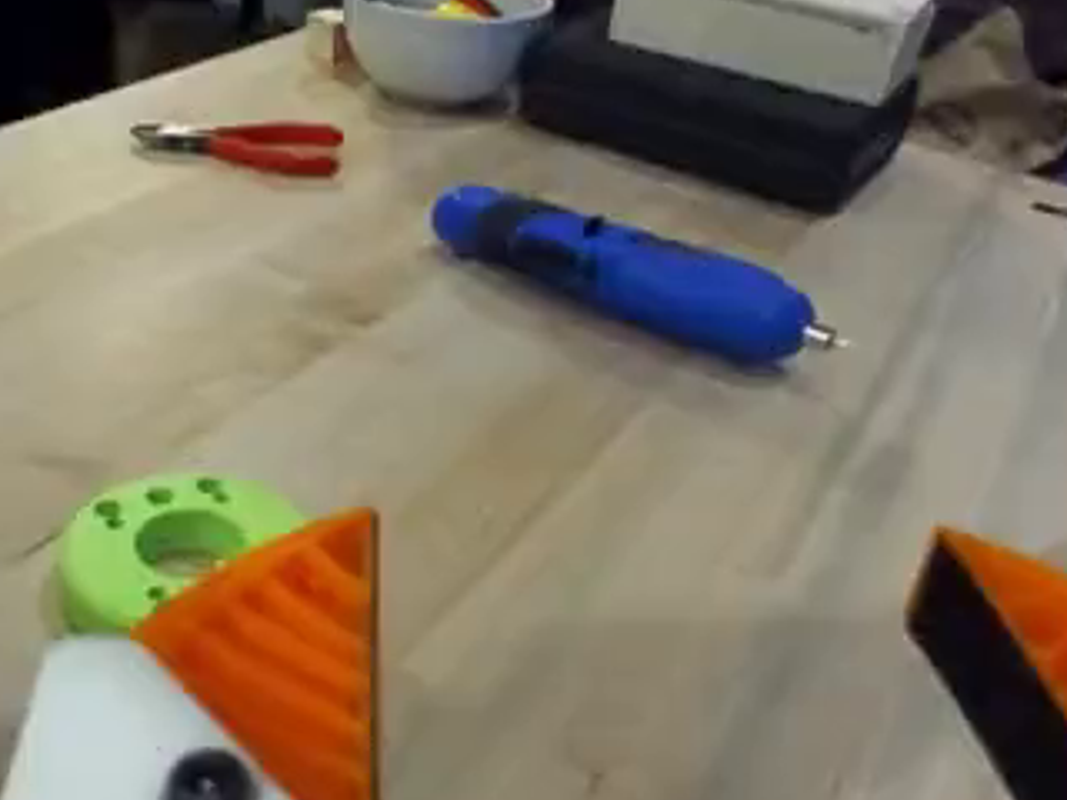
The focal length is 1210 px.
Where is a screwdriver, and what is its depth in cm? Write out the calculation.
Position in the image: (708, 298)
Edges: (437, 202), (832, 345)
Span in the image = sqrt((832 - 437)^2 + (345 - 202)^2) = 420 px
Physical span: about 21.5 cm
Depth = focal length * physical span / span in the image = 1210 * 21.5 / 420 = 61.9 cm
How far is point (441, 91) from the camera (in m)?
0.842
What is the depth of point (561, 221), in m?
0.623
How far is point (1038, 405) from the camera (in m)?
0.587
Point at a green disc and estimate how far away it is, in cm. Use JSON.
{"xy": [158, 528], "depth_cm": 42.7}
